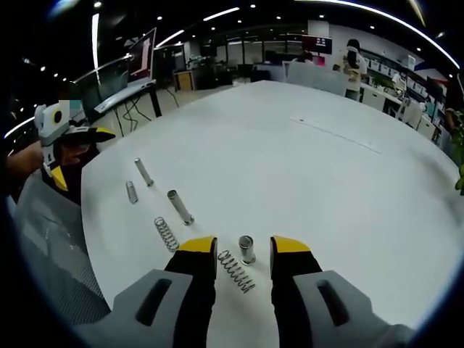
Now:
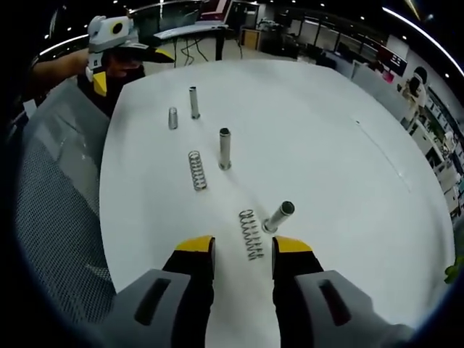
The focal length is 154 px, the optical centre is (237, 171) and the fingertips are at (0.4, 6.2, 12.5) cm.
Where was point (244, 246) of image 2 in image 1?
[234, 283]
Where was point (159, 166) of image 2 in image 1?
[135, 240]
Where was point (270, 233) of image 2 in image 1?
[251, 264]
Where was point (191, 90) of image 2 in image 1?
[137, 162]
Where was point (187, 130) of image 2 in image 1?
[146, 199]
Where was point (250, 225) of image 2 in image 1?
[231, 264]
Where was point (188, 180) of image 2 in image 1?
[162, 246]
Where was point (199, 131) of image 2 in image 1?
[157, 197]
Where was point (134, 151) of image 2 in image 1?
[110, 233]
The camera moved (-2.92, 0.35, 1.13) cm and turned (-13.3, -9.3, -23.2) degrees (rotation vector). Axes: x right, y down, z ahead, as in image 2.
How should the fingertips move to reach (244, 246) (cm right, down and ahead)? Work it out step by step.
In image 1: (234, 283)
Lens distortion: too large to triangulate
Depth ≈ 14.1 cm
Right of the camera ≈ 0.7 cm
Down from the camera ≈ 7.5 cm
From the fingertips = (right, down, depth) - fingertips = (0.7, 7.5, 14.1) - (0.4, 6.2, 12.5) = (0.3, 1.3, 1.6) cm
Between the fingers? no
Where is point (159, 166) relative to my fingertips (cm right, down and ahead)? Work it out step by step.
In image 1: (135, 240)
Lens distortion: too large to triangulate
Depth ≈ 18.9 cm
Right of the camera ≈ -10.5 cm
Down from the camera ≈ -0.7 cm
From the fingertips = (right, down, depth) - fingertips = (-10.5, -0.7, 18.9) - (0.4, 6.2, 12.5) = (-10.9, -6.9, 6.4) cm
Between the fingers? no
